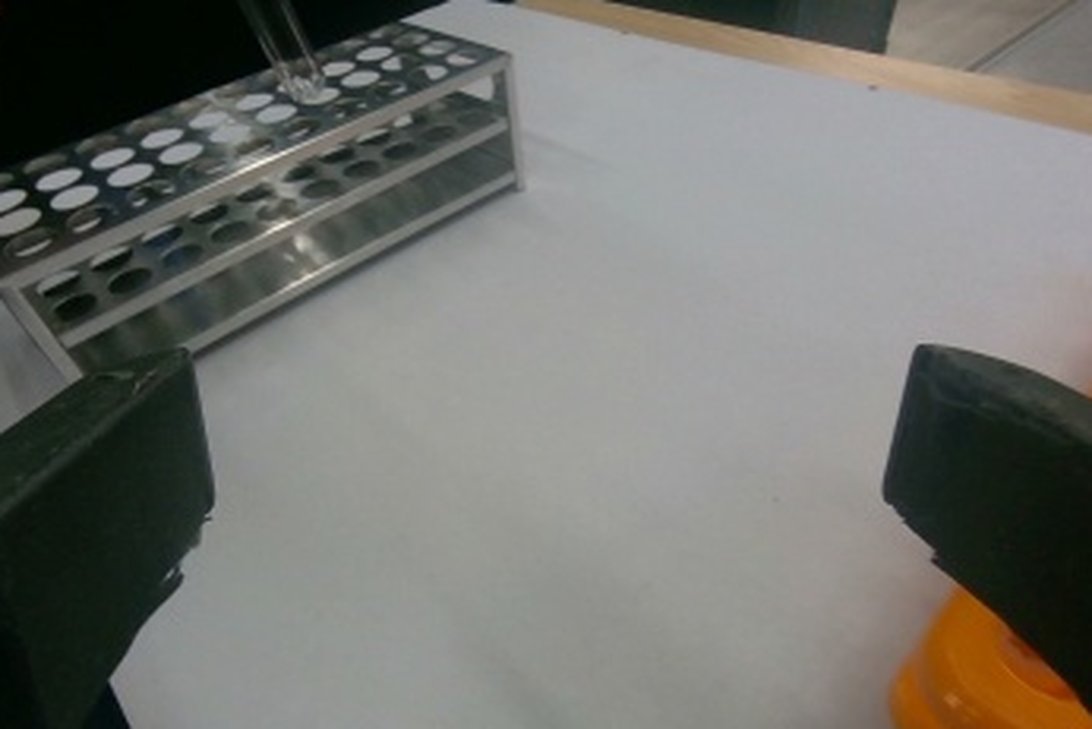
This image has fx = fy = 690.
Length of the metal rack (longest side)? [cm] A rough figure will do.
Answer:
24 cm
